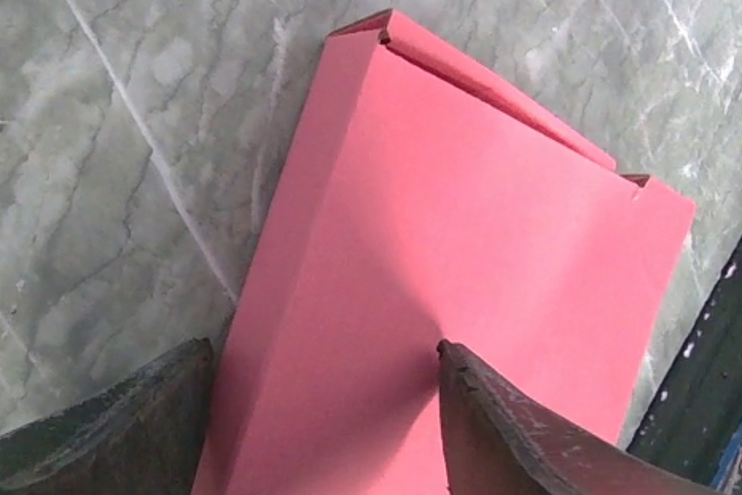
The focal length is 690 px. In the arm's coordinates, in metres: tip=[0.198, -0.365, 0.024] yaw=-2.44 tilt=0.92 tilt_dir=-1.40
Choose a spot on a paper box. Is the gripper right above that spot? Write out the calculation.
Paper box: at (460, 226)
Spot straight below the gripper: (315, 352)
Offset right in the image ≈ 0.029 m
Offset up in the image ≈ 0.028 m
Image right, in the arm's axes = (cos(yaw), sin(yaw)) = (cos(-2.44), sin(-2.44)) = (-0.764, -0.645)
Image up, in the arm's axes = (-sin(yaw), cos(yaw)) = (0.645, -0.764)
Move = offset right · image right + offset up · image up = 0.029 · (-0.764, -0.645) + 0.028 · (0.645, -0.764) = (-0.004, -0.040) m
Target = tip + move = (0.198, -0.365) + (-0.004, -0.040) = (0.194, -0.405) m
Length of the move = √((-0.004)² + (-0.040)²) = 0.040 m
Lined up (within 0.02 m)? 0.040 ≥ 0.02, so no
